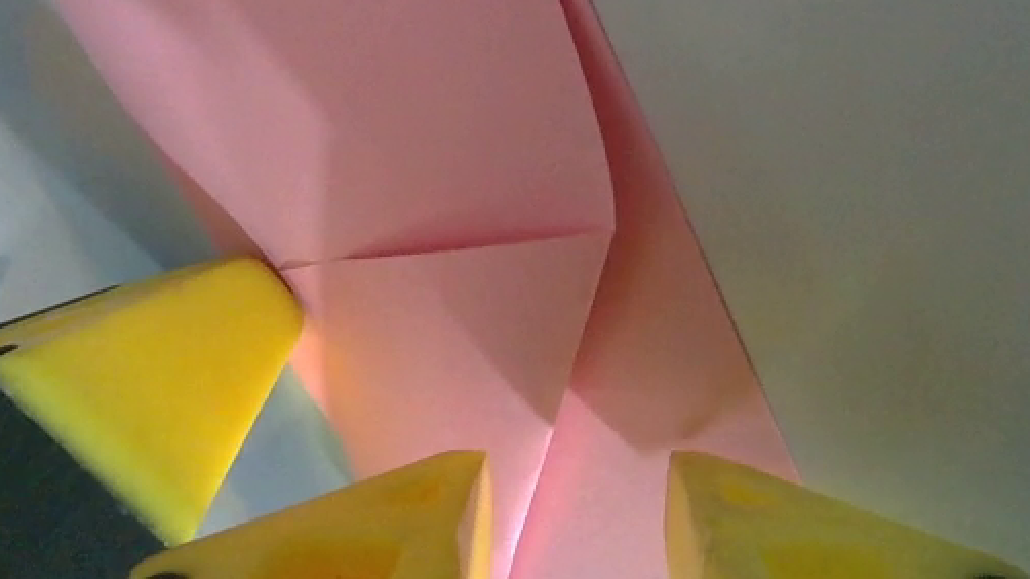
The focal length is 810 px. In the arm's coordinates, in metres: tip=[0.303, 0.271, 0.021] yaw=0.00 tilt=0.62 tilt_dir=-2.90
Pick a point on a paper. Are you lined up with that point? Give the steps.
Paper: pixel (329, 17)
Spot straight below the gripper: (617, 444)
Gap right in the picture ≈ -0.039 m
Gap up in the picture ≈ 0.047 m
Picture right, in the arm's axes = (cos(yaw), sin(yaw)) = (cos(0.00), sin(0.00)) = (1.000, 0.000)
Picture up, in the arm's axes = (-sin(yaw), cos(yaw)) = (0.000, 1.000)
Move = gap right × picture right + gap up × picture up = -0.039 × (1.000, 0.000) + 0.047 × (0.000, 1.000) = (-0.039, 0.047) m
Target = tip + move = (0.303, 0.271) + (-0.039, 0.047) = (0.264, 0.318) m
Length of the move = √((-0.039)² + 0.047²) = 0.061 m
Lined up (within 0.02 m)? 0.061 ≥ 0.02, so no
